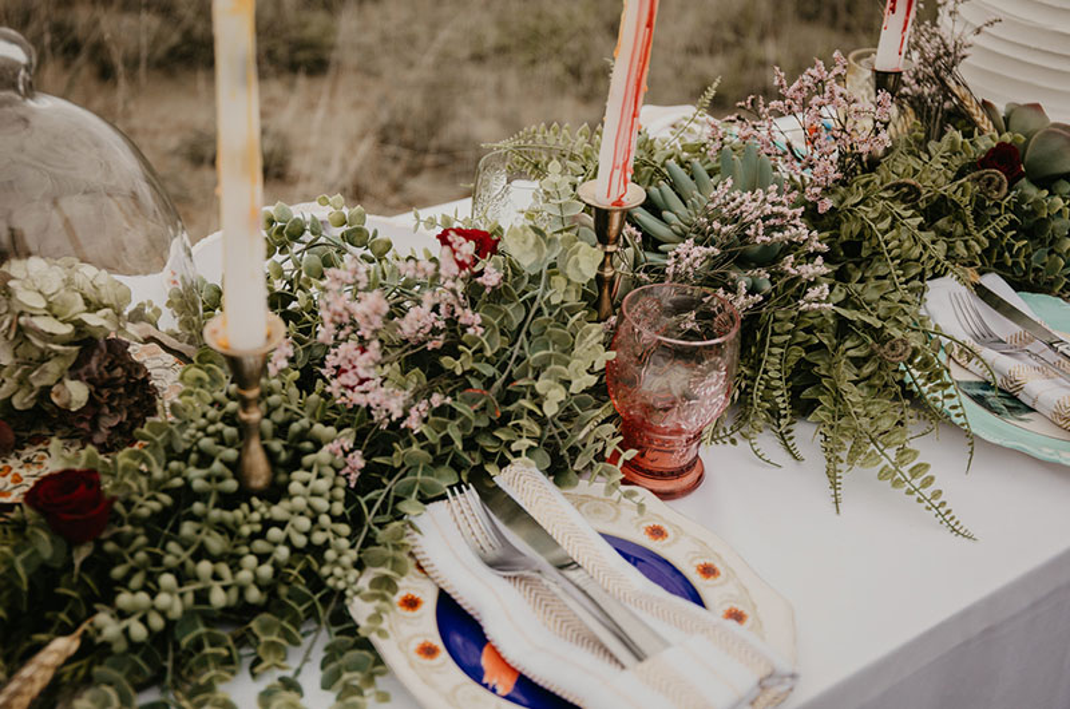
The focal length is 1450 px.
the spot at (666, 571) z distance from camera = 89.0 cm
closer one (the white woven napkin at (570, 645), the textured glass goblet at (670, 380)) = the white woven napkin
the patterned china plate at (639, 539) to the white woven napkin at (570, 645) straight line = 11.6 cm
